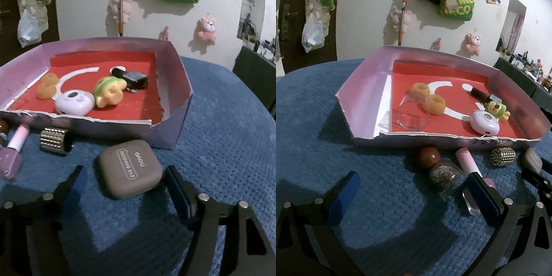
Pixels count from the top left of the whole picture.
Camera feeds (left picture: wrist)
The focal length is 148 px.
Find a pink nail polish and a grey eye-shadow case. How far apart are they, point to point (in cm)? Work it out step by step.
Pink nail polish: at (9, 155), depth ≈ 11.9 cm
Grey eye-shadow case: at (131, 169), depth ≈ 11.5 cm
Gap in the image plane ≈ 12.6 cm
Depth gap = 11.9 - 11.5 = 0.4 cm
Total distance = √(gap in the image plane² + depth gap²) = √(12.6² + 0.4²) = 12.6 cm
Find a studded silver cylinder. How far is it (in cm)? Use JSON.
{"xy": [53, 143], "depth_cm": 13.3}
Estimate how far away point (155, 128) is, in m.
0.122
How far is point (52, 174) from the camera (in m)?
0.129
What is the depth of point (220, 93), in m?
0.240
